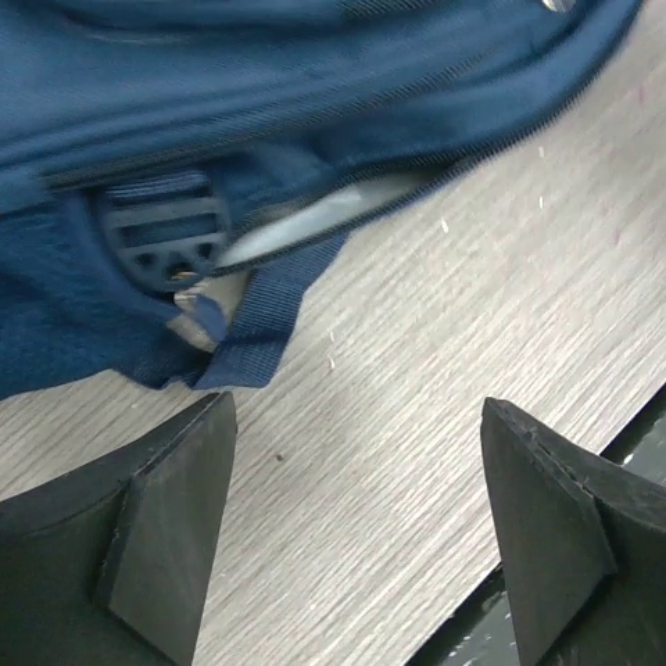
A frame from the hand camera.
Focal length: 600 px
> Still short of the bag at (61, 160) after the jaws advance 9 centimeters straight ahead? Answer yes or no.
No.
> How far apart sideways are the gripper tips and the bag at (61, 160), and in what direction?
Left by 6.7 centimeters.
